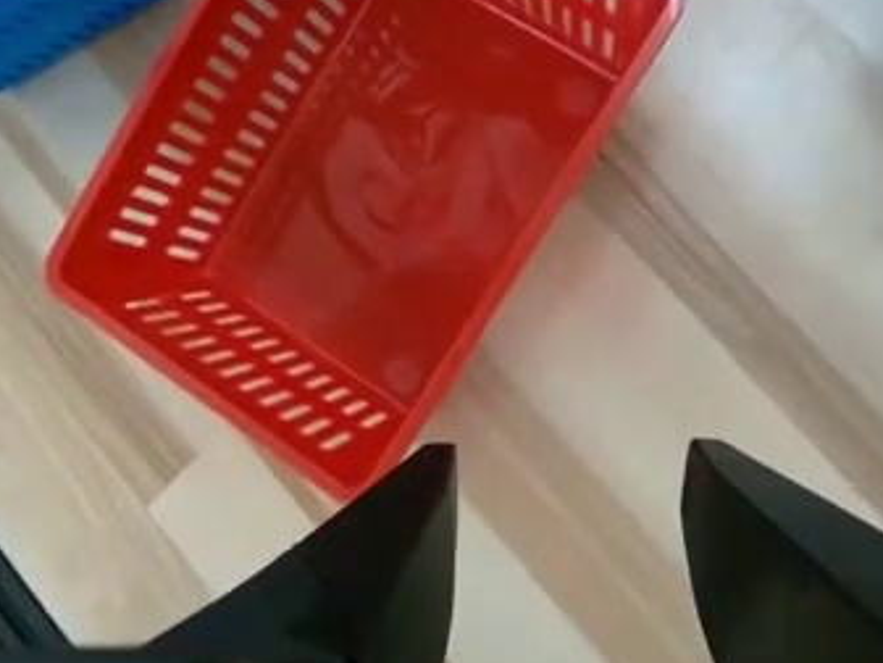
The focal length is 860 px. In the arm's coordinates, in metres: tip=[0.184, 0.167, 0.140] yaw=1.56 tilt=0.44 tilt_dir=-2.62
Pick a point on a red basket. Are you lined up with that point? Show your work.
Red basket: pixel (411, 53)
Spot straight below the gripper: (651, 402)
Offset right in the picture ~ -0.074 m
Offset up in the picture ~ 0.110 m
Picture right, in the arm's axes = (cos(yaw), sin(yaw)) = (cos(1.56), sin(1.56)) = (0.011, 1.000)
Picture up, in the arm's axes = (-sin(yaw), cos(yaw)) = (-1.000, 0.011)
Move = offset right * picture right + offset up * picture up = -0.074 * (0.011, 1.000) + 0.110 * (-1.000, 0.011) = (-0.111, -0.073) m
Goal = tip + move = (0.184, 0.167) + (-0.111, -0.073) = (0.073, 0.094) m
Length of the move = sqrt((-0.111)**2 + (-0.073)**2) = 0.133 m
Lined up (within 0.02 m)? 0.133 >= 0.02, so no
